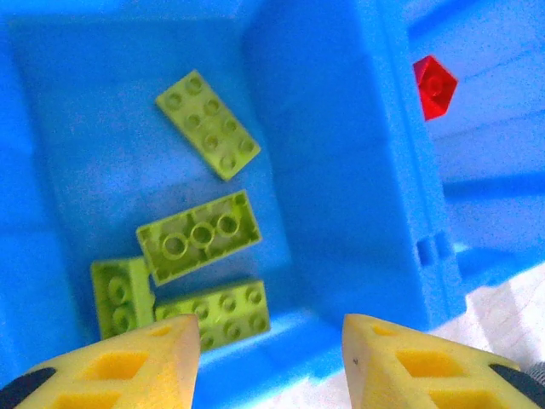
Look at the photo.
Input: Which sits closer to the camera, point (326, 128) or the red brick seen at (435, 85), in this frame?
Output: Point (326, 128), it seems.
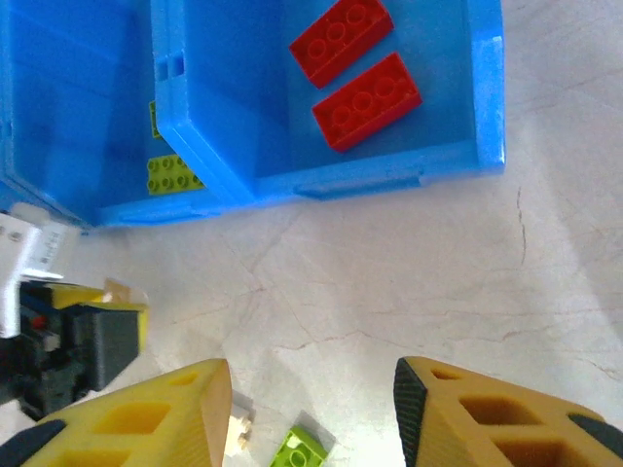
Input: Which sits closer to the camera, point (210, 327) or point (469, 270), in this frame?
Output: Point (469, 270), it seems.
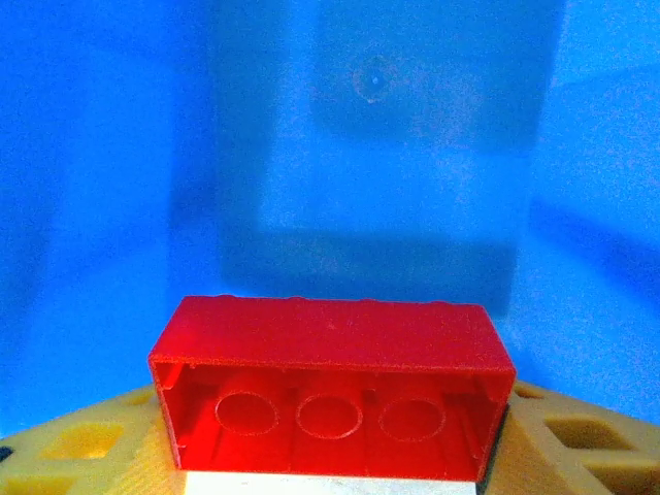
Input: Which sits closer to the camera, point (423, 221) or point (243, 337), in this frame?
Output: Point (243, 337), it seems.
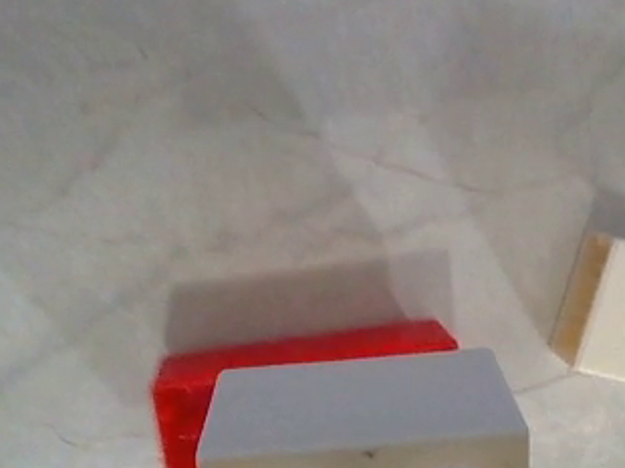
Input: Which sits closer to the camera, the cream brick seen at (361, 434) or the table seen at (43, 85), in this frame?
Output: The cream brick, it seems.
